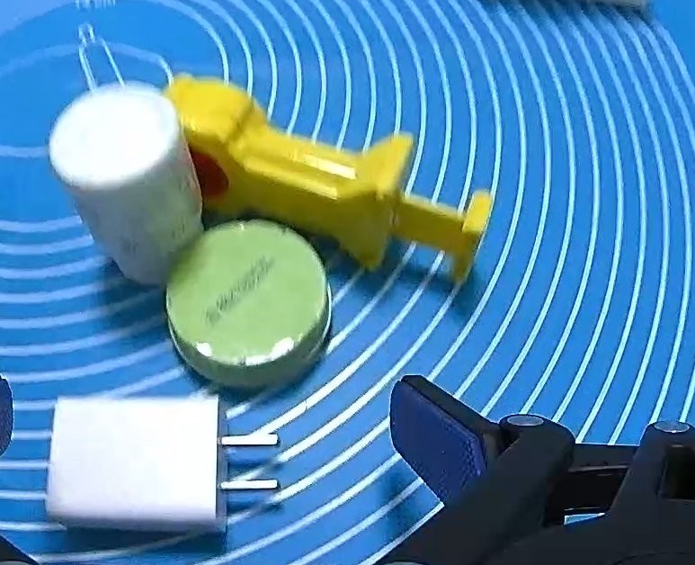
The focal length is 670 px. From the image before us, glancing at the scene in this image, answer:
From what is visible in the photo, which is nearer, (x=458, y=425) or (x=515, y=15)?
(x=458, y=425)

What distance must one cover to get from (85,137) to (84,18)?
0.15m

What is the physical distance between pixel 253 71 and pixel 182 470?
0.17 m

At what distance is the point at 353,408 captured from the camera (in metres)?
0.20

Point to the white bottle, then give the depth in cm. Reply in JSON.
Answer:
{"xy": [129, 177], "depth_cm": 16.3}

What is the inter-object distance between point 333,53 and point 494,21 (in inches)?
2.98

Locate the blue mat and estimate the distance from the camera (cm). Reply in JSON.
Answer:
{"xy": [621, 229], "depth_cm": 22.8}

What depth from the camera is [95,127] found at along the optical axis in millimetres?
167

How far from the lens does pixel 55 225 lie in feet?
0.73

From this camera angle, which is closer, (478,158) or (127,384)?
(127,384)

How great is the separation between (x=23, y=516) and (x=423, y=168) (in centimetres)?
17.6

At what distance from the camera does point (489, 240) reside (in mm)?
225

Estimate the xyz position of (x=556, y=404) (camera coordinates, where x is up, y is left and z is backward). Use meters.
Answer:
(-0.037, -0.065, -0.198)

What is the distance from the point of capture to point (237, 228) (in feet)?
0.67

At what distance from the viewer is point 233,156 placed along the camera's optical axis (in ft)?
0.64

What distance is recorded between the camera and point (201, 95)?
197 millimetres

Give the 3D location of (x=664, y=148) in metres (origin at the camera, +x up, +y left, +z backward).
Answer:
(0.050, -0.130, -0.247)

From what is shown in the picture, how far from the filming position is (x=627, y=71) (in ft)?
0.88

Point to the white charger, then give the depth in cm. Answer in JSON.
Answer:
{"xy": [137, 468], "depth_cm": 16.2}

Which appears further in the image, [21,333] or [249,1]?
[249,1]
